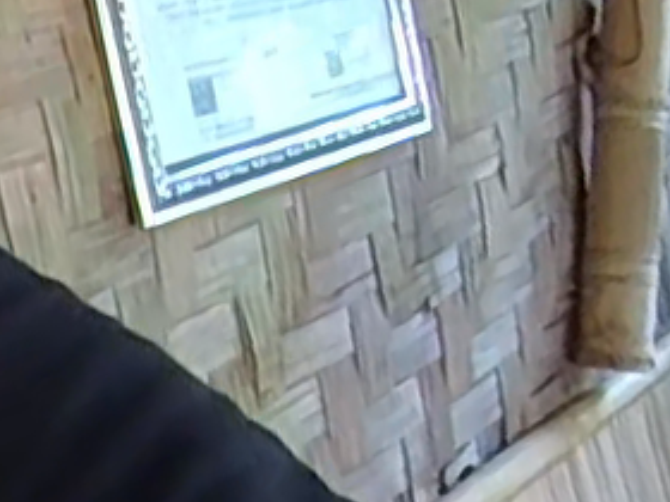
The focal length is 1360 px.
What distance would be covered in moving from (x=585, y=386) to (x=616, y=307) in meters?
0.09

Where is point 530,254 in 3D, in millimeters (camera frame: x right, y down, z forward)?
(189, 3, 1331)

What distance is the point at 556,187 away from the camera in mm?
1375

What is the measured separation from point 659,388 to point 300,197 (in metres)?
0.62

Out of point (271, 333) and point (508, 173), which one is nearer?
point (271, 333)

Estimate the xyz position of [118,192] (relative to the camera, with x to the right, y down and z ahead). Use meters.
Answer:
(-0.145, -0.039, 0.900)

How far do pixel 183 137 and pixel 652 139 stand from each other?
624mm

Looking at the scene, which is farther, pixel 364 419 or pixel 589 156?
pixel 589 156

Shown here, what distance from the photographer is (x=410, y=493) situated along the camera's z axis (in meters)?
1.18

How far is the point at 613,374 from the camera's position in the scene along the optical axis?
1.41 metres

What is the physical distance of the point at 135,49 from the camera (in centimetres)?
90.4

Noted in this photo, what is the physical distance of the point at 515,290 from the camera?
51.58 inches

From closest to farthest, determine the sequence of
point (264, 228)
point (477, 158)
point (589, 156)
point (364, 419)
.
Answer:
point (264, 228), point (364, 419), point (477, 158), point (589, 156)

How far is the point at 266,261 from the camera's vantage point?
102.5 centimetres

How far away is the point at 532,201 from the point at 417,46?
245 millimetres

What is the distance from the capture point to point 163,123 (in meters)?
0.92

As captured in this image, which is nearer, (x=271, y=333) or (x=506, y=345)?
(x=271, y=333)

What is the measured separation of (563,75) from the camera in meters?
1.37

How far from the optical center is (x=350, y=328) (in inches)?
43.41

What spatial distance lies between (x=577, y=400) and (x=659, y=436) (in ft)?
0.47

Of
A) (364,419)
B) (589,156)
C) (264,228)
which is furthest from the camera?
(589,156)

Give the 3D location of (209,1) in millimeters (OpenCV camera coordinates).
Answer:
(-90, -180, 968)

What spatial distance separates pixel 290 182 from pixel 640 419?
23.70 inches
